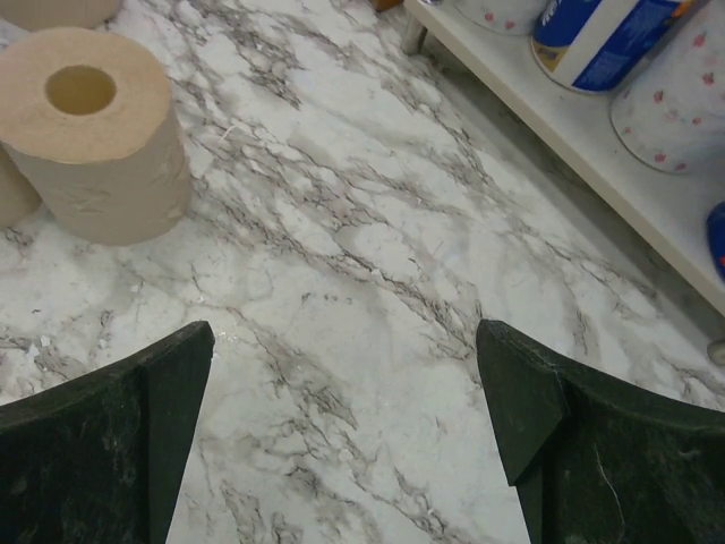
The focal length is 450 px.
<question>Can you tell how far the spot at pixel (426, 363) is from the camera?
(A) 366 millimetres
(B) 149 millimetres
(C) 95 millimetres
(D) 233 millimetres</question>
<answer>(A) 366 millimetres</answer>
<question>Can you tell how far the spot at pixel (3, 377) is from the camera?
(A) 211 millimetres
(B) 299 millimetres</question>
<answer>(B) 299 millimetres</answer>
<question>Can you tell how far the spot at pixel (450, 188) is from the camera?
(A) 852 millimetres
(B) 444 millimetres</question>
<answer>(B) 444 millimetres</answer>
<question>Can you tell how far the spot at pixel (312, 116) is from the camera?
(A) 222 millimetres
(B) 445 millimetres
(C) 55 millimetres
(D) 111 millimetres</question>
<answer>(B) 445 millimetres</answer>
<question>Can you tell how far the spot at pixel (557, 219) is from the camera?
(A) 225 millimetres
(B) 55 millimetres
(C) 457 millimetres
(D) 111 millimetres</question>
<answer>(C) 457 millimetres</answer>
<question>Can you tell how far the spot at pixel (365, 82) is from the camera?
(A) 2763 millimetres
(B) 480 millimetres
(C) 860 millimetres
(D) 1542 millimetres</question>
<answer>(B) 480 millimetres</answer>
